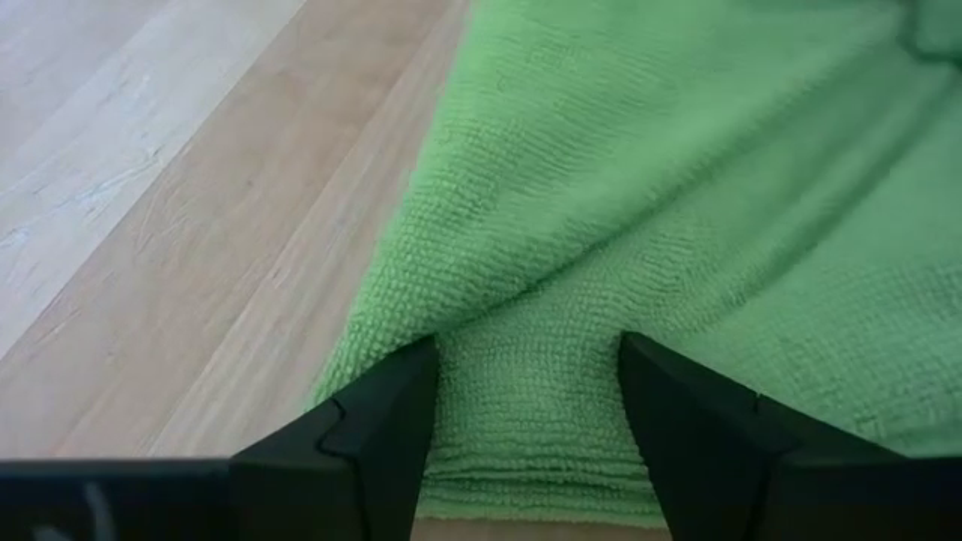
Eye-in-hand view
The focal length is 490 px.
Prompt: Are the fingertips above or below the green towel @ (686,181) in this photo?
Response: Below.

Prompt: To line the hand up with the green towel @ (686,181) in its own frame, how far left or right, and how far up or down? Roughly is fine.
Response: Right 4 cm, then up 4 cm.

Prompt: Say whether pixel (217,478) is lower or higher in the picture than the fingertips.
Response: Lower.

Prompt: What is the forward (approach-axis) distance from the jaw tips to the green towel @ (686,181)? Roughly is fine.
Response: Roughly 2 cm.

